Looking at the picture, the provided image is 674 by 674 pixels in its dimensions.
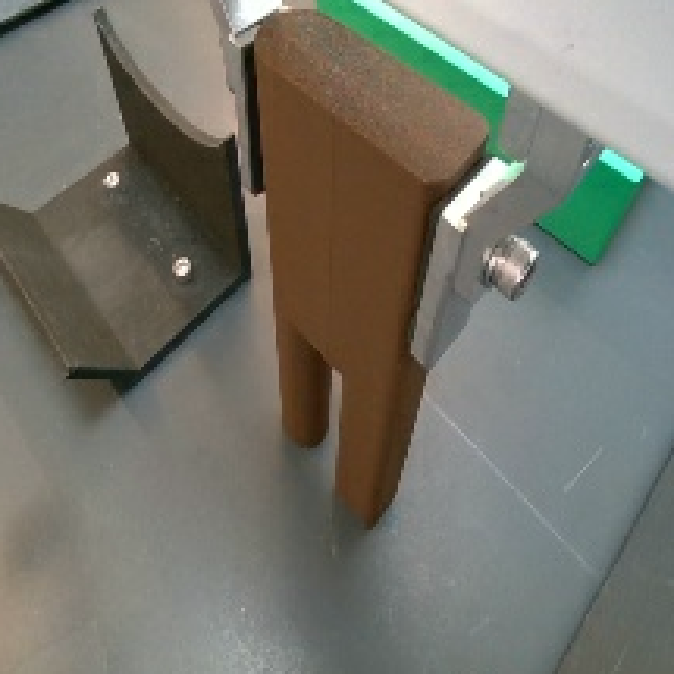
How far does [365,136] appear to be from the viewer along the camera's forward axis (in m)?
0.11

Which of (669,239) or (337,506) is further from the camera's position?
(669,239)

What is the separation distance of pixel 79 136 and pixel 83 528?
0.22 m

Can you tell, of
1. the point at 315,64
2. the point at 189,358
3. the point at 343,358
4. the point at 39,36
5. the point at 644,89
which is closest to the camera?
the point at 644,89

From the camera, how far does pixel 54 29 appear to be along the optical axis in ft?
1.28

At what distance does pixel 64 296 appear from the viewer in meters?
0.25

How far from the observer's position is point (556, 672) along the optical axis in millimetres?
202

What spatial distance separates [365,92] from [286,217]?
0.141ft

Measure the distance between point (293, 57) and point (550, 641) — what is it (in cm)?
19.8

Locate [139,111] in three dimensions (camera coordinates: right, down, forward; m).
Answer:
(-0.115, -0.099, 0.281)

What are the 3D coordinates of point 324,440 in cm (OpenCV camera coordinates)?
(-0.6, 3.8, 24.2)

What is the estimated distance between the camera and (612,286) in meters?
0.29

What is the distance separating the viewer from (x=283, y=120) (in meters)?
0.13

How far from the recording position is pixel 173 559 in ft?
0.70

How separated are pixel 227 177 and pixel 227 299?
6.0cm

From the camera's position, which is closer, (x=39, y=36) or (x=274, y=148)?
(x=274, y=148)

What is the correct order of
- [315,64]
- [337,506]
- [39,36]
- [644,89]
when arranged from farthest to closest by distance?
1. [39,36]
2. [337,506]
3. [315,64]
4. [644,89]

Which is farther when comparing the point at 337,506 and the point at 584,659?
the point at 337,506

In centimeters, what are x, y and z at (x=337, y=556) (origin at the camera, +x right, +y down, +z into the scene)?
(0.0, 7.3, 21.8)

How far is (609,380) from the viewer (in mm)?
265

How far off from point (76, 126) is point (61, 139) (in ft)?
0.04

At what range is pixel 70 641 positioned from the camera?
19.7 cm

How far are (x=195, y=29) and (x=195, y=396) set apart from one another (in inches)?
10.21
